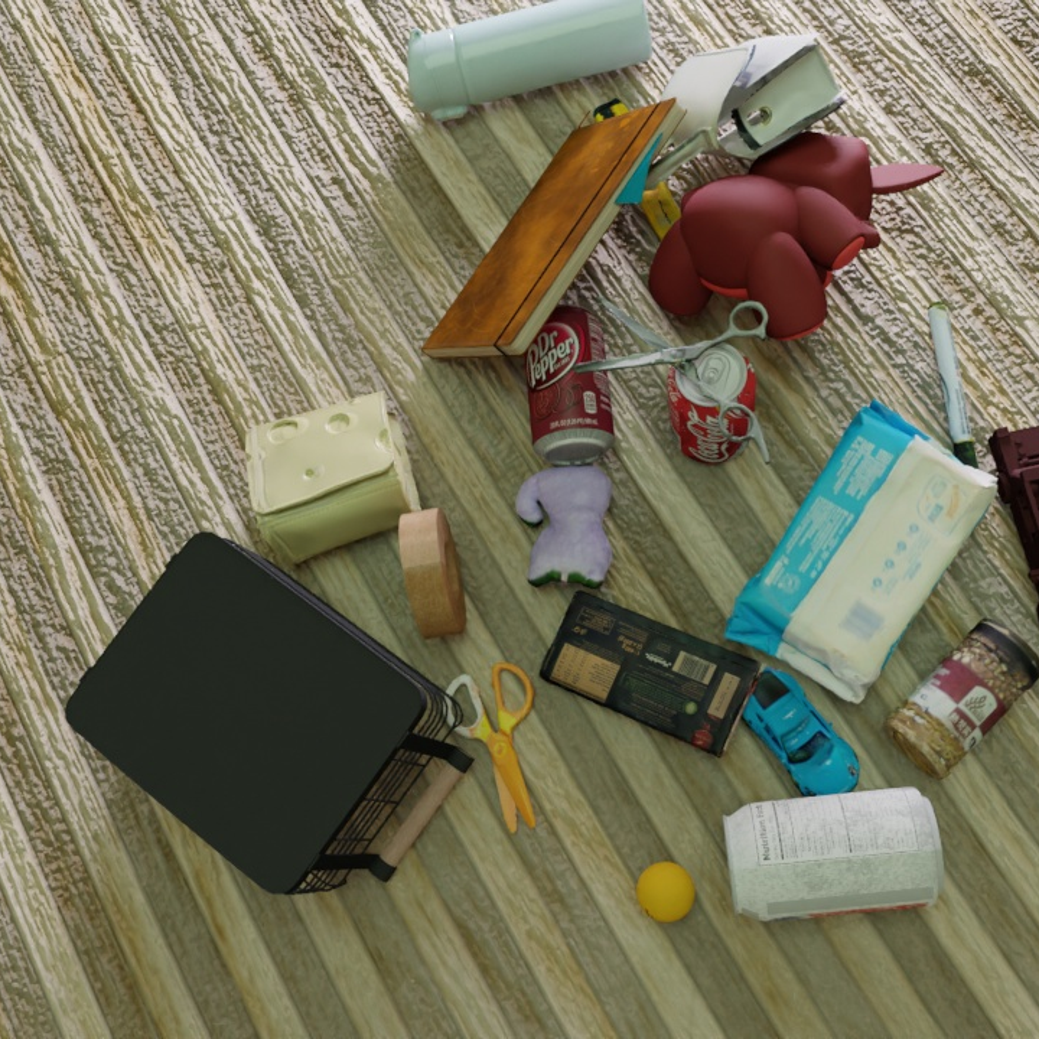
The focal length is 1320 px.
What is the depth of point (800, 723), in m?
0.919
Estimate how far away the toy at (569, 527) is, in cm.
100.2
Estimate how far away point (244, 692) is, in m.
0.861
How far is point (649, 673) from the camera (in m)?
0.948
